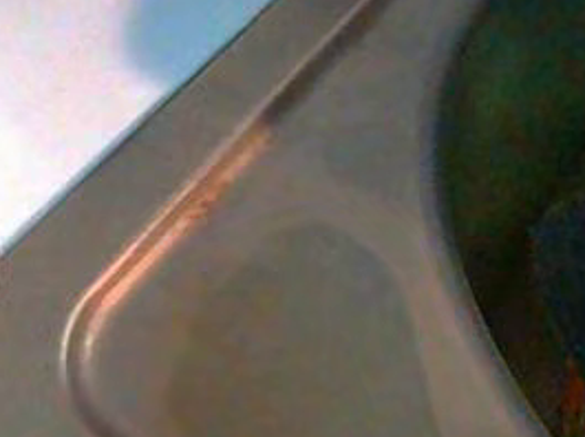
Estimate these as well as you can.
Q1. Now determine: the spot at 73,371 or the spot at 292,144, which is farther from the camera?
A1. the spot at 292,144

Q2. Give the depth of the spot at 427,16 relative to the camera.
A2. 0.189 meters

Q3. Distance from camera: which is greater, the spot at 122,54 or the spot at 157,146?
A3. the spot at 122,54

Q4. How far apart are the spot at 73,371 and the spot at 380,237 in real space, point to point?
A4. 0.055 meters

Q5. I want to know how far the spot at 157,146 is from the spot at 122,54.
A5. 0.036 meters

